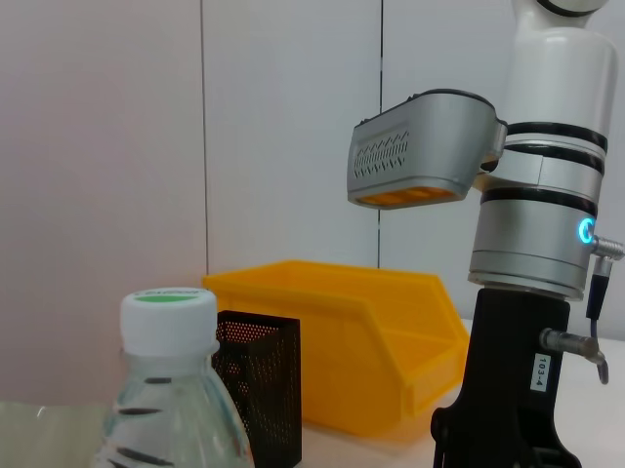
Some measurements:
Operator: Need to know the nearer one: point [199, 397] or point [288, 57].
Robot: Point [199, 397].
Operator: camera to point [479, 60] distance pls
Robot: 33.4 inches.
Operator: What is the true 3D distance from point [354, 60] to point [84, 329]?
Robot: 21.2 inches.
Operator: I'd like to know the distance between point [199, 397] and point [479, 60].
Robot: 30.1 inches.
Operator: Determine whether point [40, 350] or point [354, 60] is closer to the camera.
Robot: Point [40, 350].
